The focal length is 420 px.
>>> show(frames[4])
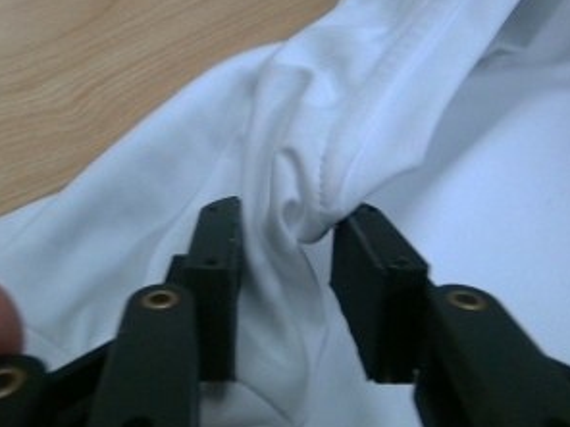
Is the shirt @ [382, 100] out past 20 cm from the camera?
no
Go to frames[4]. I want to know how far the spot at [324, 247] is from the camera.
11.0 cm
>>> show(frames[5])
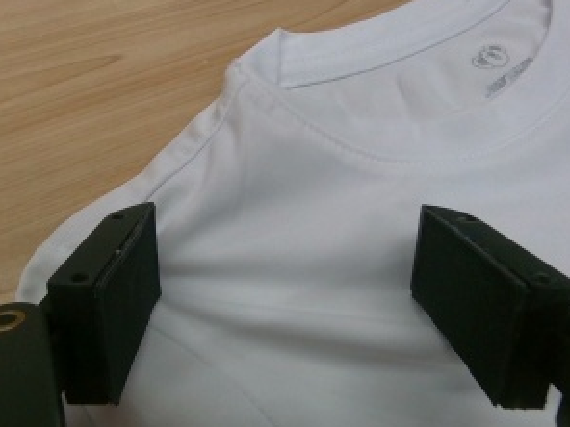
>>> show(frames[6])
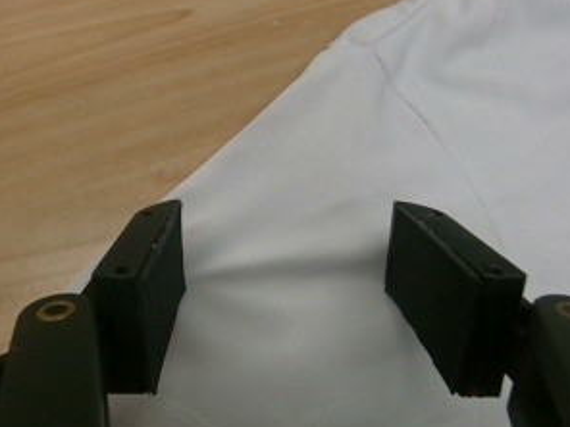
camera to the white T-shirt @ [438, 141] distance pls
12.9 cm
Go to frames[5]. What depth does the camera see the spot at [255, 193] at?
10.2 cm
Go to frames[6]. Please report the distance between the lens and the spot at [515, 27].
14.7 cm
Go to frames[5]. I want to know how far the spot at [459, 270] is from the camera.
8.1 cm
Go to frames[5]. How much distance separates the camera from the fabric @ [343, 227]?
10.4 cm
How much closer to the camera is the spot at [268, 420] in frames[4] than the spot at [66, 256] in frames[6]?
2.4 cm
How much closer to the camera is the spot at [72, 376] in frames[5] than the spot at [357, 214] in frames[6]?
5.3 cm
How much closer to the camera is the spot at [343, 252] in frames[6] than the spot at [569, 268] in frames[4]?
2.7 cm
